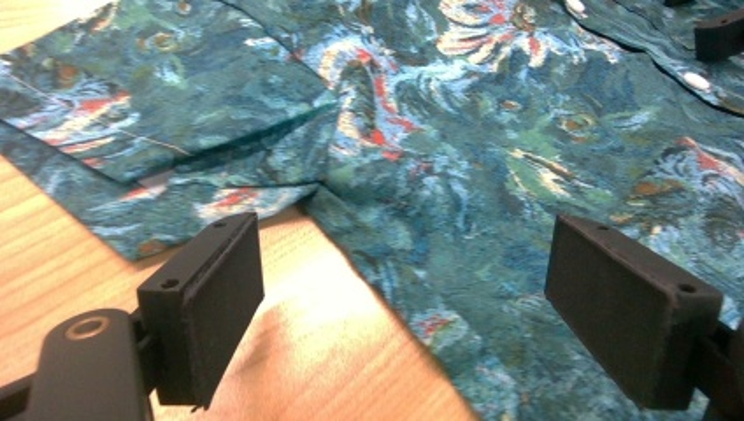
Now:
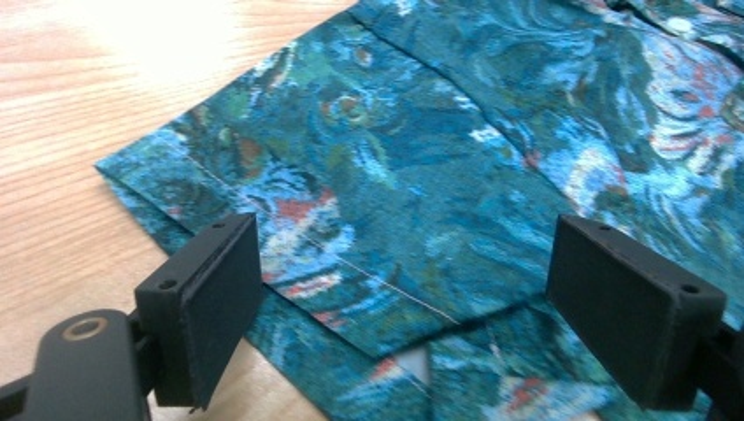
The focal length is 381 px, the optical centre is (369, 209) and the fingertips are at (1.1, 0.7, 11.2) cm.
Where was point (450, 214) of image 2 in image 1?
[222, 99]
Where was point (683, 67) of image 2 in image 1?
out of view
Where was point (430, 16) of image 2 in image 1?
out of view
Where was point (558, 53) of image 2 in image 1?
out of view
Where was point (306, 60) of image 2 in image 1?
[128, 11]
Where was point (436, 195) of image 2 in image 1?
[214, 89]
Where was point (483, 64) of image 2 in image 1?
out of view
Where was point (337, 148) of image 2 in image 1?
[143, 67]
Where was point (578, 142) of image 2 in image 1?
[338, 38]
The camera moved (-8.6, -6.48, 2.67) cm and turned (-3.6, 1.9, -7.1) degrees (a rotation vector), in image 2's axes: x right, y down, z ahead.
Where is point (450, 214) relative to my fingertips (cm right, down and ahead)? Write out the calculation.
Same point in image 1: (222, 99)
Lens distortion: small
With the camera's turn undone = (222, 99) rotated by (3.6, -1.9, 7.1) degrees = (221, 52)
Disparity in x = 221 − 450 = -229 px
Pixels from centre = 221 − 369 = -148 px
Depth = (focal length × move right − pixels from centre × move ahead) / disparity = (381 × (-8.6) − (-148) × 2.67) / (-229) = (-3276.6 − (-395.16)) / (-229) = -2881.44 / (-229) = 12.6 cm
Right of the camera = (x − centre x) × depth / focal length = (450 − 369) × 12.6 / 381 = 2.7 cm
Down from the camera = (y − centre y) × depth / focal length = (214 − 209) × 12.6 / 381 = 0.2 cm
From the fingertips = (right, down, depth) − fingertips = (2.7, 0.2, 12.6) − (1.1, 0.7, 11.2) = (1.6, -0.5, 1.4) cm
Between the fingers? maybe
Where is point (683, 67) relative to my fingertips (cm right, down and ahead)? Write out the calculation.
Same point in image 1: out of view, so can't triangulate
Depth ≈ 18.7 cm
Right of the camera ≈ 15.6 cm
Down from the camera ≈ -7.1 cm
From the fingertips = (right, down, depth) − fingertips = (15.6, -7.1, 18.7) − (1.1, 0.7, 11.2) = (14.5, -7.8, 7.5) cm
Between the fingers? no
